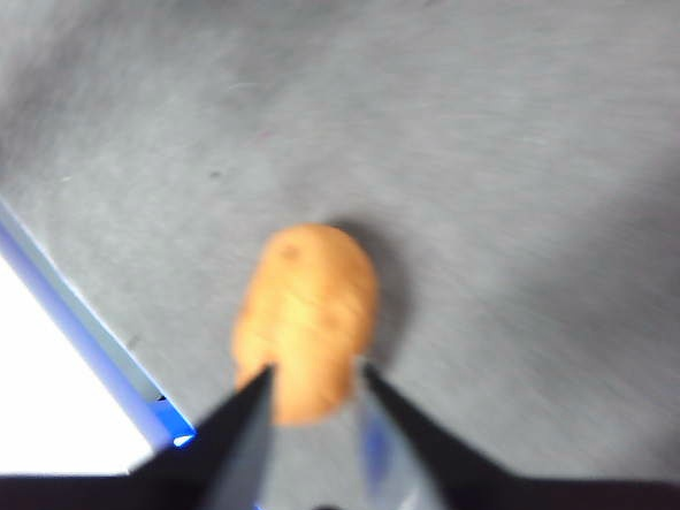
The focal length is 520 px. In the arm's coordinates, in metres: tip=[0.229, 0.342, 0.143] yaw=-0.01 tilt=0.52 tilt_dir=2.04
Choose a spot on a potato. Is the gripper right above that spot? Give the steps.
Potato: at (306, 317)
Where the gripper would land: (385, 349)
Gap right in the image ≈ -0.026 m
Gap up in the image ≈ 0.015 m
Image right, in the arm's axes = (cos(yaw), sin(yaw)) = (cos(-0.01), sin(-0.01)) = (1.000, -0.010)
Image up, in the arm's axes = (-sin(yaw), cos(yaw)) = (0.010, 1.000)
Move = gap right * image right + gap up * image up = -0.026 * (1.000, -0.010) + 0.015 * (0.010, 1.000) = (-0.026, 0.015) m
New position = tip + move = (0.229, 0.342) + (-0.026, 0.015) = (0.203, 0.357) m
Length of the move = sqrt((-0.026)^2 + 0.015^2) = 0.030 m
Lined up (within 0.02 m)? 0.030 >= 0.02, so no
